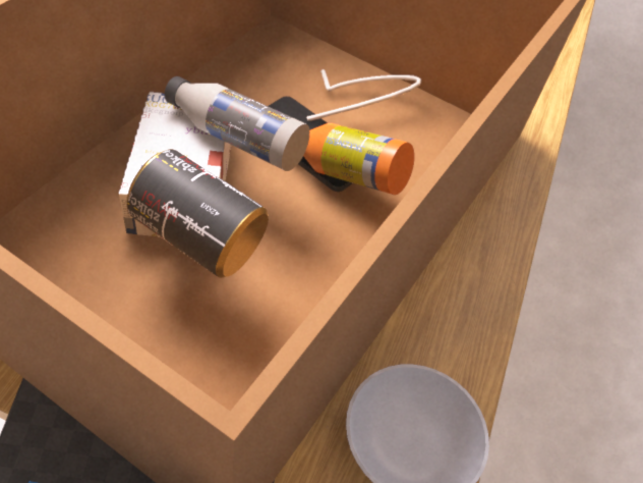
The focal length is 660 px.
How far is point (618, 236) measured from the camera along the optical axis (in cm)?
184.7

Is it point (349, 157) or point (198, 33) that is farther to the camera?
point (198, 33)

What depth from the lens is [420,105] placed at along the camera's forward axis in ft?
2.842

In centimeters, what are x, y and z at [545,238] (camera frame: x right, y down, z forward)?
(60.3, -0.7, 181.2)

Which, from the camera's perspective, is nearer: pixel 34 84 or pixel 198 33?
pixel 34 84

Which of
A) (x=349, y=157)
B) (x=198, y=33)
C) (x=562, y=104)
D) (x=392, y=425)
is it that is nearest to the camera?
(x=392, y=425)

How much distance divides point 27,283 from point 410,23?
1.973ft

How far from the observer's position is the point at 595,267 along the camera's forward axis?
1.772 m

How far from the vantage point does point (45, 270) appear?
64.9 cm

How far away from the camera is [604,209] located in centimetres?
190.5

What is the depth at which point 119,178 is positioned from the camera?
73.2 centimetres

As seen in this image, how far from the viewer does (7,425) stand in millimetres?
556

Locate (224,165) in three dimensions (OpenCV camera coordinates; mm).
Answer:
(-105, -82, 714)

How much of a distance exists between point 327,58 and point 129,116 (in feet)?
0.928

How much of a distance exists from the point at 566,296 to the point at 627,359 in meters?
0.202

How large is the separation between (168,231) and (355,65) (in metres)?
0.439

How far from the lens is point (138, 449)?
50.0 centimetres
